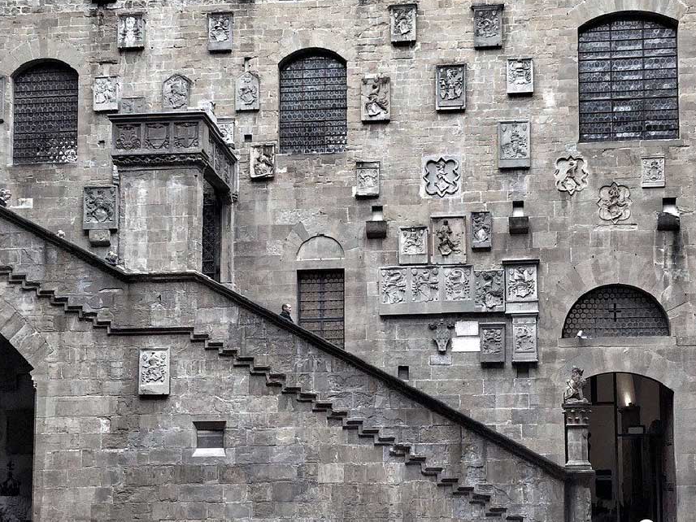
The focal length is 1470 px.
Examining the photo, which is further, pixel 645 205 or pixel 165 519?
pixel 645 205

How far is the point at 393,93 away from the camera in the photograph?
29.1 meters

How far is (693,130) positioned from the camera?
28.1m

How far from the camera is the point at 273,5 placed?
29.7 meters

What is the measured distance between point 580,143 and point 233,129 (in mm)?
6874

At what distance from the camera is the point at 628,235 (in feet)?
91.8

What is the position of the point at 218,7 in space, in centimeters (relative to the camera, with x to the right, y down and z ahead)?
(-264, -515, 2989)

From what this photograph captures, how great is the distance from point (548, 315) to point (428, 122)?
449 cm

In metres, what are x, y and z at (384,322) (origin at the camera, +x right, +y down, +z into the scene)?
(0.71, 1.18, 28.29)

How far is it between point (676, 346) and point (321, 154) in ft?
25.6

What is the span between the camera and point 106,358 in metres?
23.8

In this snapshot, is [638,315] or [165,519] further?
[638,315]

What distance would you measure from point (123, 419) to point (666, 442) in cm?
1078

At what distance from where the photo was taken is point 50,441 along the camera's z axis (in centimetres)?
2369

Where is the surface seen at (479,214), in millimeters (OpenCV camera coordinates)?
(2539, -904, 28356)

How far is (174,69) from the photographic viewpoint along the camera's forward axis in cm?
2988

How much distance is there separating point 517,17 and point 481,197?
3676 millimetres

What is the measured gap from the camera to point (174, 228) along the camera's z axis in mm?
24494

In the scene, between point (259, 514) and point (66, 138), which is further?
point (66, 138)

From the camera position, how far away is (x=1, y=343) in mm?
27773

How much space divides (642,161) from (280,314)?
296 inches
